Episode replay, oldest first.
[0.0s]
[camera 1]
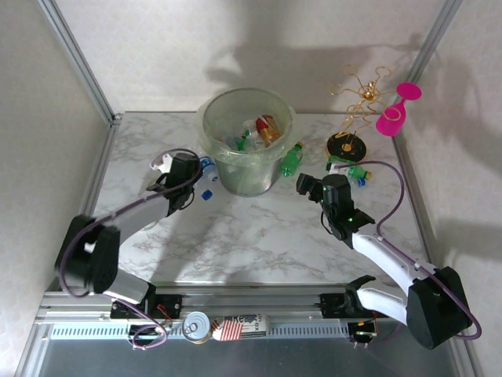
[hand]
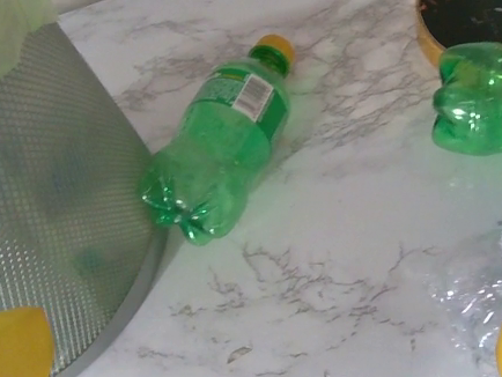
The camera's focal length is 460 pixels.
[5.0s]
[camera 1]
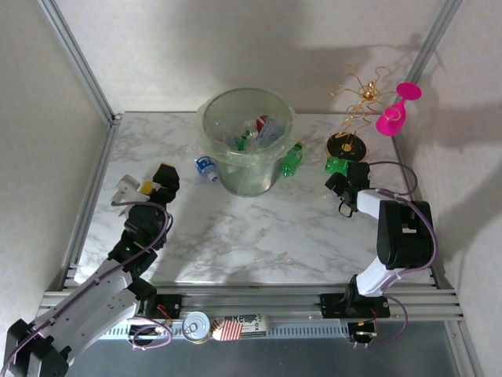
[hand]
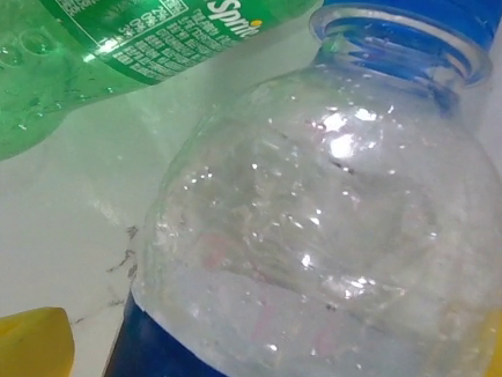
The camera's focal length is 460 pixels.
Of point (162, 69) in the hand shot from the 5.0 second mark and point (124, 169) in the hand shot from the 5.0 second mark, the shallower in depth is point (162, 69) in the hand shot from the 5.0 second mark.
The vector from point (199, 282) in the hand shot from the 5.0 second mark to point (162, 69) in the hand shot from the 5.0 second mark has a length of 4.4 centimeters.
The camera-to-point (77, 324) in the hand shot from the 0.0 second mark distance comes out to 25.4 centimeters.
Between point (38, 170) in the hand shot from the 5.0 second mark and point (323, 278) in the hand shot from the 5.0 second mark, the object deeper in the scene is point (38, 170) in the hand shot from the 5.0 second mark.
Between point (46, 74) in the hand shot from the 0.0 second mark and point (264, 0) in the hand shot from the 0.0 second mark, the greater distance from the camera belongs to point (264, 0) in the hand shot from the 0.0 second mark.
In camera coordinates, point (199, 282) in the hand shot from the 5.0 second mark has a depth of 7.1 centimeters.
